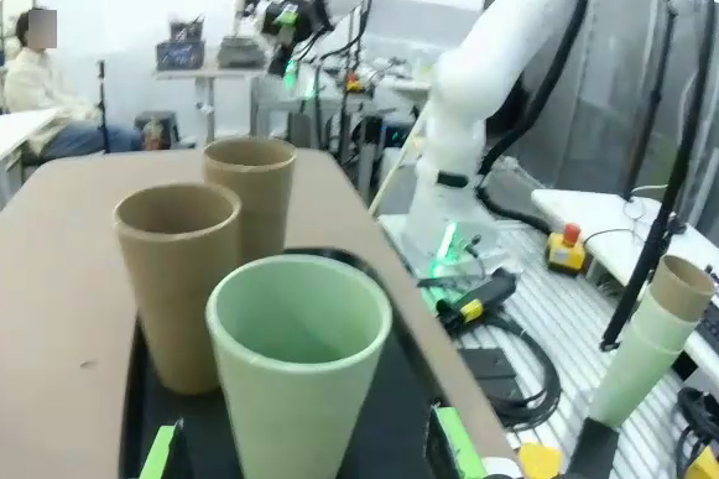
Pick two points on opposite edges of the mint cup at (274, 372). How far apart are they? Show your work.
Real span ≈ 7.8 cm
Opposite edges: (214, 350), (362, 406)
Span in pixels = √((362 - 214)² + (406 - 350)²) = 158 px
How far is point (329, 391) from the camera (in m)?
0.19
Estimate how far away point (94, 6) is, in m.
2.52
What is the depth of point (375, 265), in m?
0.55
